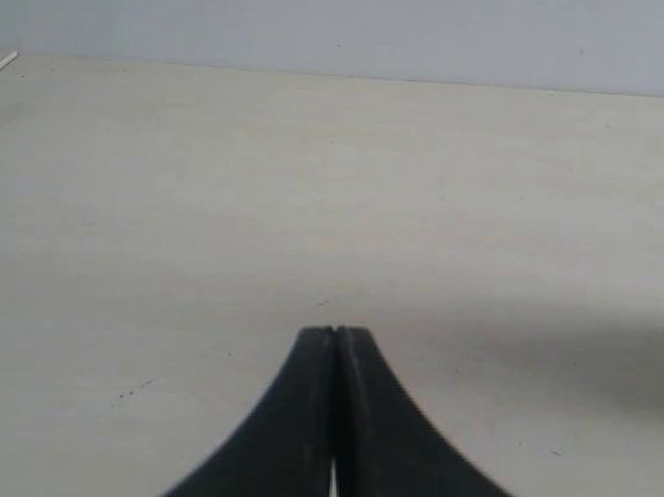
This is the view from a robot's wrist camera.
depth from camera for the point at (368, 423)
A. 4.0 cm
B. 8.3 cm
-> B
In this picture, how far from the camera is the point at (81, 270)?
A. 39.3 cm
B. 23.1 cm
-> A
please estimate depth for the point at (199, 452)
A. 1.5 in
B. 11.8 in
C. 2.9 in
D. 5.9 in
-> B
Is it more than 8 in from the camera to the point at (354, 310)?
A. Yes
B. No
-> A
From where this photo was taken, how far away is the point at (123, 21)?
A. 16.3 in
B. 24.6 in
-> B
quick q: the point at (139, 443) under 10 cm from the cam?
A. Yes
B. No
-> B
